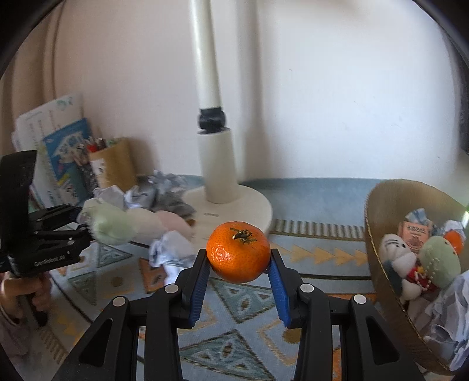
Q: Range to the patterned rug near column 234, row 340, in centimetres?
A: 12.1
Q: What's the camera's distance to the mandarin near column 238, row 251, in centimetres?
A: 10.2
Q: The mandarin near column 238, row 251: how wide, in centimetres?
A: 4.0
